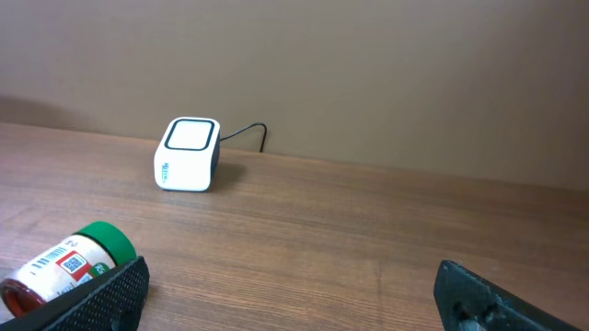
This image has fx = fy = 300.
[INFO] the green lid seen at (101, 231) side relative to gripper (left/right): left
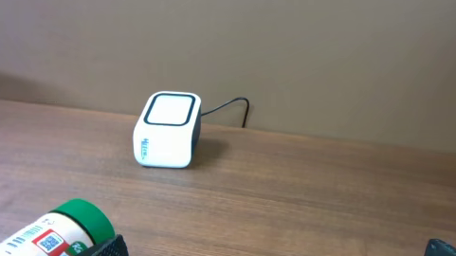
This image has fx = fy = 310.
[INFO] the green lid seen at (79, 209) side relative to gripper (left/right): left
